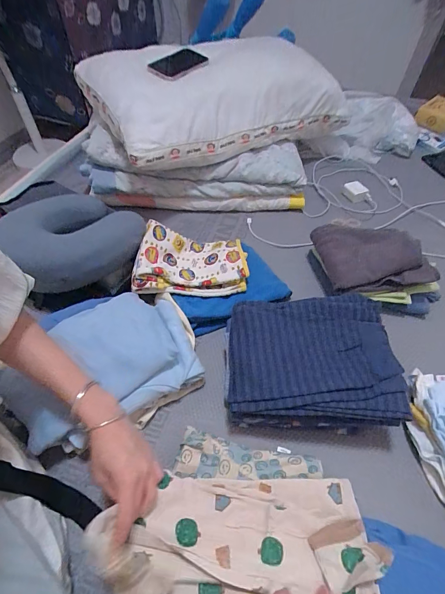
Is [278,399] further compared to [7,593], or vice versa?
[278,399]

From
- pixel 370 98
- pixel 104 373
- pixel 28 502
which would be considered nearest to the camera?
pixel 28 502

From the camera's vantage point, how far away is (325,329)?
0.517 meters

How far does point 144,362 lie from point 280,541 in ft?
0.979

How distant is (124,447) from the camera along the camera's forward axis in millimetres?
379

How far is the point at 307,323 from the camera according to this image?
20.62 inches

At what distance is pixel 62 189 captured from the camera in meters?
0.832

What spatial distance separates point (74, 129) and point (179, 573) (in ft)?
6.474

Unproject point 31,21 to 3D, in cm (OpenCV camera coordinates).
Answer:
(-84.0, -121.2, 140.8)

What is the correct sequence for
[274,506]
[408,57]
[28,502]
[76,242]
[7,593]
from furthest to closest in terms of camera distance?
[408,57]
[76,242]
[274,506]
[28,502]
[7,593]

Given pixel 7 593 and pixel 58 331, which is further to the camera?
pixel 58 331

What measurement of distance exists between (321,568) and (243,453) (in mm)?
156

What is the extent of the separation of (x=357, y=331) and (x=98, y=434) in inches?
15.93

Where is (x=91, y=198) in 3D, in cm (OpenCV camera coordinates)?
(-32.7, -24.6, 79.8)

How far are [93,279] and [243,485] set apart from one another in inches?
17.27

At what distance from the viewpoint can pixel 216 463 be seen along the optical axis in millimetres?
460

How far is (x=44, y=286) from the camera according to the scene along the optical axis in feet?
1.929

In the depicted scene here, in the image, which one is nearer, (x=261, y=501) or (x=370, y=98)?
(x=261, y=501)

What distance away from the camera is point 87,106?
65.17 inches

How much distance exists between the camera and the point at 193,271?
0.668m

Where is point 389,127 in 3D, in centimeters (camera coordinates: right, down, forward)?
(52.7, -53.7, 101.2)

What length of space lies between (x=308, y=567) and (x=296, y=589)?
2.6 cm

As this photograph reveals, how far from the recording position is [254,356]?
49.7 cm
